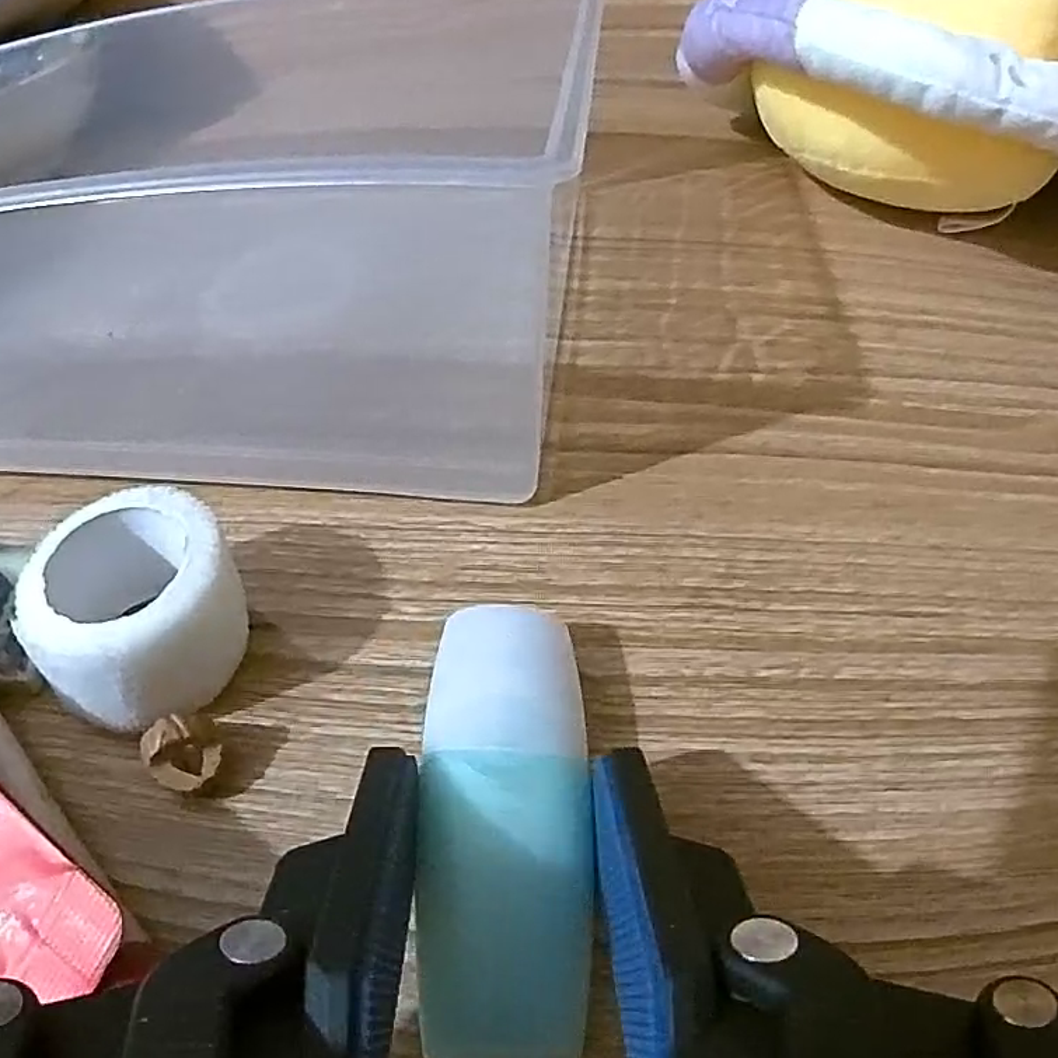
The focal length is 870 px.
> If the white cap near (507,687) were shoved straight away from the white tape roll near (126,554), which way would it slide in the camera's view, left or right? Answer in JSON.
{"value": "right"}
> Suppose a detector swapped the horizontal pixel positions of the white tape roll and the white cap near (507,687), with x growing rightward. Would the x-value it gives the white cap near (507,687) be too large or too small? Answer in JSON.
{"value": "too small"}
